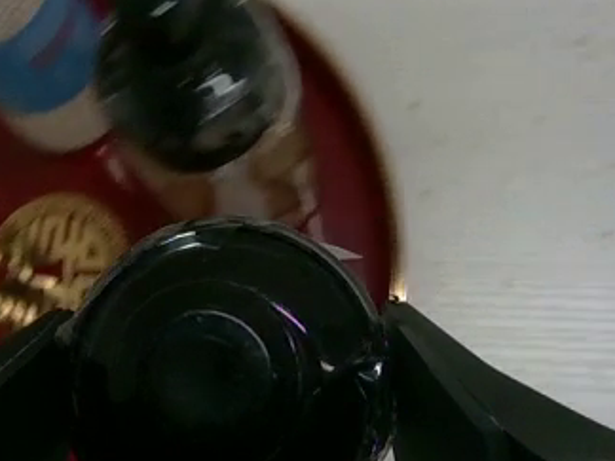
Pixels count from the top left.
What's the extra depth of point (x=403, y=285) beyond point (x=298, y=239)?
Point (x=403, y=285) is farther by 6.3 inches.

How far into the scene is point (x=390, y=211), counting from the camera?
11.5 inches, roughly.

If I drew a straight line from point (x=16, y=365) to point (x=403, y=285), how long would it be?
I get 7.8 inches.

